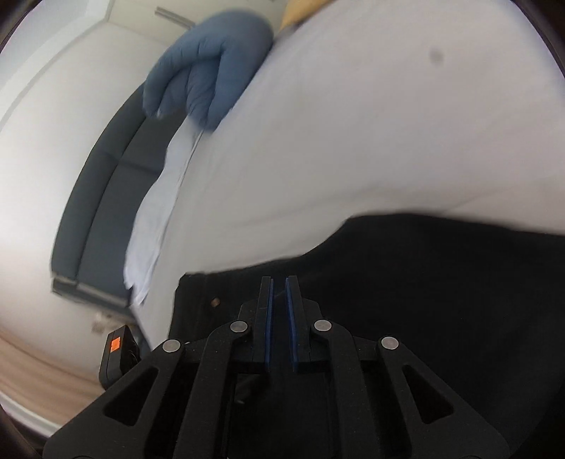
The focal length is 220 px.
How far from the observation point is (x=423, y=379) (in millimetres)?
45

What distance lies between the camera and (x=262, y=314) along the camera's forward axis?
86 mm

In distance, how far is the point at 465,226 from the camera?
0.286 ft

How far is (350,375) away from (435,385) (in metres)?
0.030

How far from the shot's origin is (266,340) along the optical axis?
0.239 feet

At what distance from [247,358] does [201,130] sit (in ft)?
2.664

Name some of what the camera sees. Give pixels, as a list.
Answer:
- jeans (424,300)

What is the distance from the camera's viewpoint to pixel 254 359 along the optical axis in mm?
64

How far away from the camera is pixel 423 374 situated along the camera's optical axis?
0.047 m

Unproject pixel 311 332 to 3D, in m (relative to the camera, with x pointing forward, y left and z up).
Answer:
(0.074, -0.010, -0.039)

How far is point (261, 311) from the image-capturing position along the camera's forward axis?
0.288ft

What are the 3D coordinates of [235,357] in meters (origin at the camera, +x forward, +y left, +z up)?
(0.064, 0.016, -0.044)

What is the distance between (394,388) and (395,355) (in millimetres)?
14

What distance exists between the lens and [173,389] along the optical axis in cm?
4.6
